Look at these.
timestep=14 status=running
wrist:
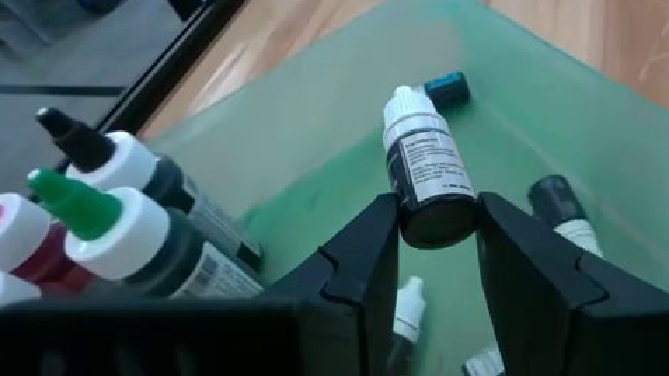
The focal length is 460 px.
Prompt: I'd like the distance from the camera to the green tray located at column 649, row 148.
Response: That's 16 centimeters.

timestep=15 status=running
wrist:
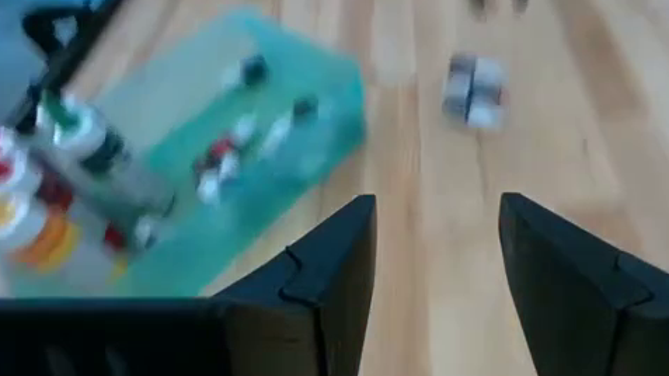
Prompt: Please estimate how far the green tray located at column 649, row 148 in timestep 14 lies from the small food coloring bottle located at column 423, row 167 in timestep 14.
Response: Around 10 centimeters, point to point.

